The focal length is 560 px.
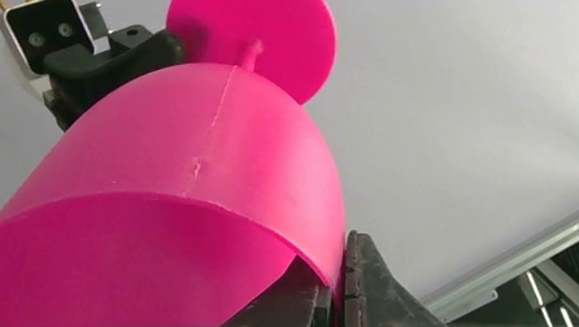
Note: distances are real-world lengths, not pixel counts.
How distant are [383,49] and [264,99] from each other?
0.660 metres

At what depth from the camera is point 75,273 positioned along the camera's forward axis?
0.454 feet

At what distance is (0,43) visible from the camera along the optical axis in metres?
0.717

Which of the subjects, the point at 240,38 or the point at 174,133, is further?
the point at 240,38

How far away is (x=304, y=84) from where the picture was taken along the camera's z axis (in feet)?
0.786

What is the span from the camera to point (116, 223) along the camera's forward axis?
14.8 cm

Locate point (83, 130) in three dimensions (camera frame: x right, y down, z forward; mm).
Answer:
(-42, -7, 121)

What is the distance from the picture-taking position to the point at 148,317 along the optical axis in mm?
147

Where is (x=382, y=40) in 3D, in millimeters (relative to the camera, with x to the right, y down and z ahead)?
(128, -167, 759)

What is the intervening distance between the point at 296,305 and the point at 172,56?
168 mm

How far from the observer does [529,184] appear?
2.748 ft

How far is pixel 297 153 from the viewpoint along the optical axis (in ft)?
0.404

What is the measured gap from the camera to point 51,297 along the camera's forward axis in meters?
0.133

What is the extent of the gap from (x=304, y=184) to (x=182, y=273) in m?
0.056

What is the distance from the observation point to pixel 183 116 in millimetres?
117

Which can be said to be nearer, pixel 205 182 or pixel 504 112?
pixel 205 182

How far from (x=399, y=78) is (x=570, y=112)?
0.277 m

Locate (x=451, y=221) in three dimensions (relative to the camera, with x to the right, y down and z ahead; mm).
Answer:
(250, 89, 842)

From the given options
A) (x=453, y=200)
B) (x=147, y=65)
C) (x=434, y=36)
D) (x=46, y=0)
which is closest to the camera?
(x=147, y=65)

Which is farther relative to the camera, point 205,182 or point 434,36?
point 434,36

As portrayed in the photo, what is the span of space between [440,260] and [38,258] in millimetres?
795

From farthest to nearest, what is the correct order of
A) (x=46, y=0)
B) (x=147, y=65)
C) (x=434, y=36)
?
1. (x=434, y=36)
2. (x=46, y=0)
3. (x=147, y=65)
